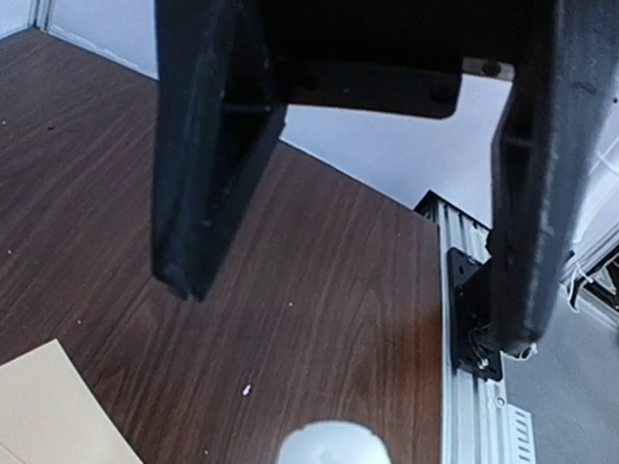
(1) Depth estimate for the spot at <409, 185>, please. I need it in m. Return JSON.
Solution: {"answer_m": 0.674}
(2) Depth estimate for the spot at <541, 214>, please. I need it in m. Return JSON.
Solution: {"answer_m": 0.061}
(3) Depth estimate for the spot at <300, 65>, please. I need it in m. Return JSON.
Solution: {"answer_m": 0.120}
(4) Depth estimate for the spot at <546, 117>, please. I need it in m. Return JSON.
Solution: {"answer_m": 0.062}
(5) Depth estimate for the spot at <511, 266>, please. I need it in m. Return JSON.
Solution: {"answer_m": 0.071}
